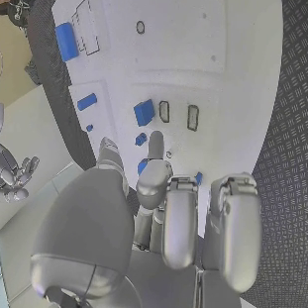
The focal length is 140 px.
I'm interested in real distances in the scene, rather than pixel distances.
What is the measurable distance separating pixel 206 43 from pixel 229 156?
0.320 feet

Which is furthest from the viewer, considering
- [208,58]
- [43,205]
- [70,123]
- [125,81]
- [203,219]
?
[43,205]

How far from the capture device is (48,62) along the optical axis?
1.051 ft

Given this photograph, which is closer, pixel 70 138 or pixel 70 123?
pixel 70 123

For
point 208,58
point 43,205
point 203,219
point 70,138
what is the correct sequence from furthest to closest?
point 43,205 > point 70,138 > point 203,219 > point 208,58

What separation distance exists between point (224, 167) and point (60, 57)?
0.41 meters

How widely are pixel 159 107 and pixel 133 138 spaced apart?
0.09 m

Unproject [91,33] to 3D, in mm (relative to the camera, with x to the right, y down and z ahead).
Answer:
(-81, -143, 154)

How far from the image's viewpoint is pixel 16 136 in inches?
33.61

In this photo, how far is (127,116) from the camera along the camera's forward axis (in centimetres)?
22.1

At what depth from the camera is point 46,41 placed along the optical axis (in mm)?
275

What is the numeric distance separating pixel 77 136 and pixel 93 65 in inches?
11.20

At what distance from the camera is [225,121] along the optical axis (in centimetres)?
13.3

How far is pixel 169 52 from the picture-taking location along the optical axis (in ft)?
0.42

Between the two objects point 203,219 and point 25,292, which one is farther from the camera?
point 25,292

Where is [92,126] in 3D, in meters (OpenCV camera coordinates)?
(-0.139, -0.054, 0.288)

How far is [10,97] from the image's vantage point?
1240mm

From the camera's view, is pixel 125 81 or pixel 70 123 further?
pixel 70 123

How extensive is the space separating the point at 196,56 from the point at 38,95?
5.152ft

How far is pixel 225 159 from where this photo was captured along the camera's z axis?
0.15m

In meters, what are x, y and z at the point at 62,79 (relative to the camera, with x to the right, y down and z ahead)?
(-0.252, -0.182, 0.313)

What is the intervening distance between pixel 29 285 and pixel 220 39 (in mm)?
1664

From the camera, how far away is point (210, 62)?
0.11 m
